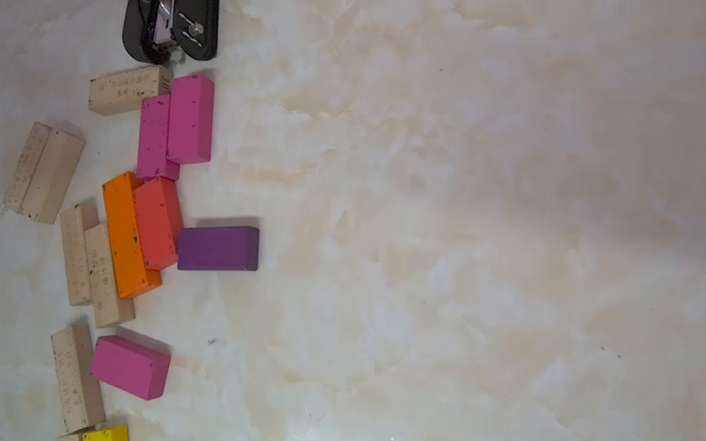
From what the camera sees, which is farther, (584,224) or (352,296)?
(352,296)

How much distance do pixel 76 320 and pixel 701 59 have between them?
47.4 centimetres

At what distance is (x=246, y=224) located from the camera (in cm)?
31.6

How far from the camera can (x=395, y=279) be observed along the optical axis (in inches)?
10.49

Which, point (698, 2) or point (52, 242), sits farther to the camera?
point (52, 242)

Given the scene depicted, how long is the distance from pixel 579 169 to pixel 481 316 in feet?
0.319

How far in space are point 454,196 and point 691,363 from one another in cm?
15.0

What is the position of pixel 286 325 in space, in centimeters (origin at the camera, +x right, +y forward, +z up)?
(-4.5, 29.1, -6.9)

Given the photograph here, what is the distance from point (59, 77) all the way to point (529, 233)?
0.434m

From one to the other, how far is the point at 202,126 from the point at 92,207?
0.132 m

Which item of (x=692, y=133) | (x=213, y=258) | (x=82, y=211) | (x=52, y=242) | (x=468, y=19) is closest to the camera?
(x=692, y=133)

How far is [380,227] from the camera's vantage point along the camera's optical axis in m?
0.276

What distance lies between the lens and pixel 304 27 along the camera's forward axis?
1.060 ft

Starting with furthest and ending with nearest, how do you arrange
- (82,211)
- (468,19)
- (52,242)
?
(52,242)
(82,211)
(468,19)

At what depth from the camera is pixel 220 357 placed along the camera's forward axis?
0.307m

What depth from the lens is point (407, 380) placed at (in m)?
0.253

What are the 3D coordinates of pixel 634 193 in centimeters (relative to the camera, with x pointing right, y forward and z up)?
(15.6, 22.3, 1.3)

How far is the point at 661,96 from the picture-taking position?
226mm

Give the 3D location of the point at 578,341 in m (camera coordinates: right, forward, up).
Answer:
(0.125, 0.221, -0.063)

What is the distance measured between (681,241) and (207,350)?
309 millimetres

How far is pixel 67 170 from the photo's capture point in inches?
15.33

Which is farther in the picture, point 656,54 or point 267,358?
point 267,358

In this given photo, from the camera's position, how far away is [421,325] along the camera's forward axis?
0.256m
